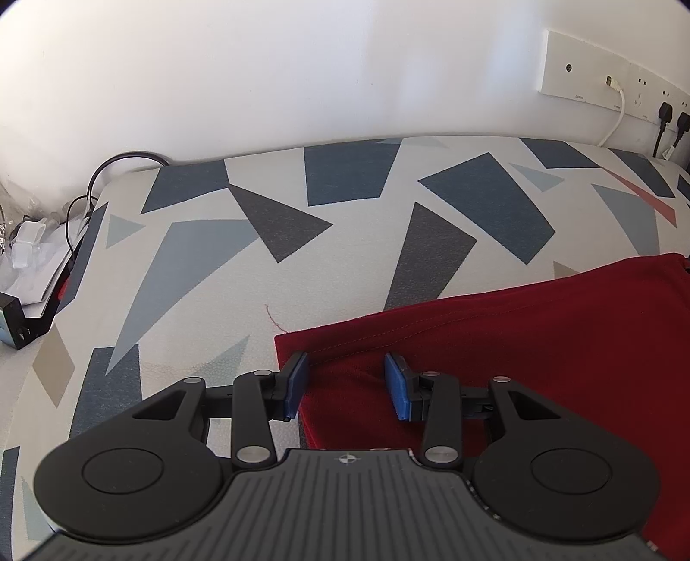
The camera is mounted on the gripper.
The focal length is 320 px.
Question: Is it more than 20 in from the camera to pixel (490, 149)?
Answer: No

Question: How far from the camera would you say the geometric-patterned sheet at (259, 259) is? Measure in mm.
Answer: 232 mm

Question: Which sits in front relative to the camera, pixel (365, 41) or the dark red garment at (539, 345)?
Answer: The dark red garment at (539, 345)

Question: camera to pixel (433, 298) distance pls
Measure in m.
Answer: 0.200 m

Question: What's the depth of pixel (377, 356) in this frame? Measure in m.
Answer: 0.155 m

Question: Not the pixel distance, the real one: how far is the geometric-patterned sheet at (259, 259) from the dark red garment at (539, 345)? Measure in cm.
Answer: 19.5 cm

